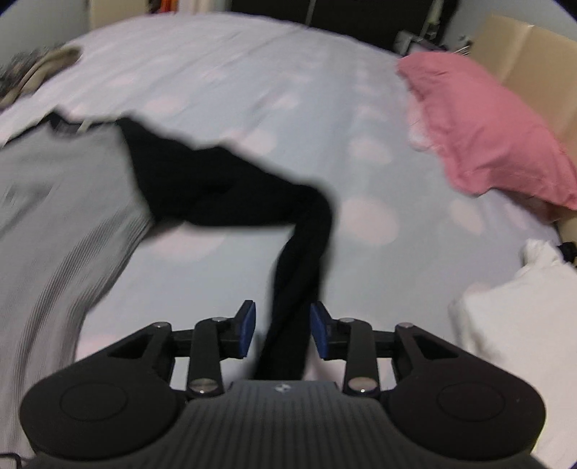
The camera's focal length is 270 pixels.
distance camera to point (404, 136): 44 cm
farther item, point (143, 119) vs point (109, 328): point (143, 119)
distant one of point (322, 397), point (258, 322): point (258, 322)
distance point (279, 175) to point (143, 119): 23 cm
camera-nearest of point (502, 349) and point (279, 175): point (502, 349)
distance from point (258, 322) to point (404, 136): 43 cm
